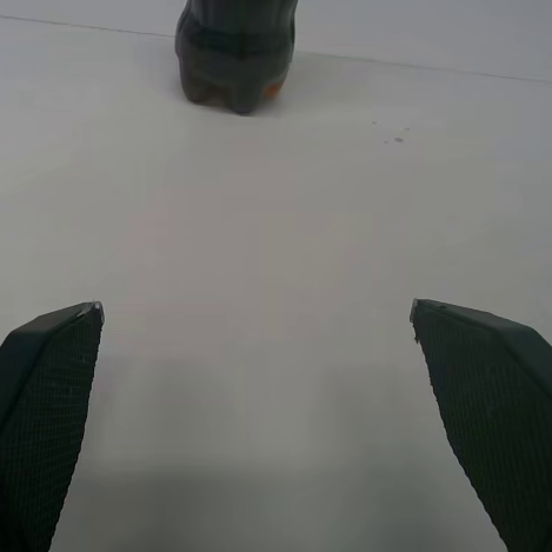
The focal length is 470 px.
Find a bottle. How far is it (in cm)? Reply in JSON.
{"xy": [235, 31], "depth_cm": 20.9}
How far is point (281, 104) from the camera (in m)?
0.26
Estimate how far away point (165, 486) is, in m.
0.10
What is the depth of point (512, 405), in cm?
6.9
